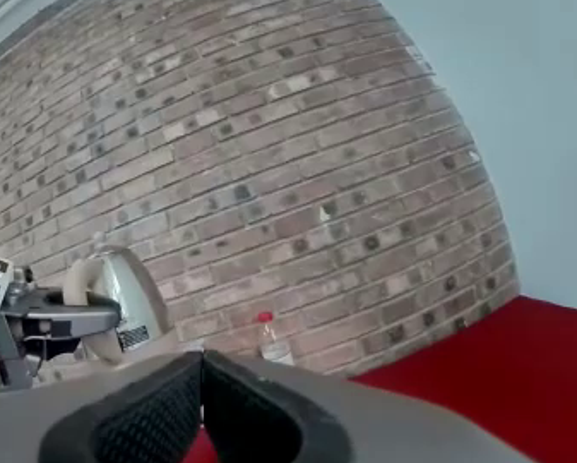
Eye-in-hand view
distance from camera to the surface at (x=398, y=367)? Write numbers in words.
six hundred two millimetres
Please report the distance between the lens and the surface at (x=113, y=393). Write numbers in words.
fifty-two millimetres
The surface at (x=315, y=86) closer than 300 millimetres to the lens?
no
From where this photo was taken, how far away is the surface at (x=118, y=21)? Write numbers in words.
six hundred thirty-eight millimetres
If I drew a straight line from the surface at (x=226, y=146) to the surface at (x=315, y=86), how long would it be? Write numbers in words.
three hundred two millimetres
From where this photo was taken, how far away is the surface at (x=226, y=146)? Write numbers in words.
six hundred forty-two millimetres
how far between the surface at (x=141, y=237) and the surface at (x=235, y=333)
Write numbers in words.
three hundred fifty-one millimetres
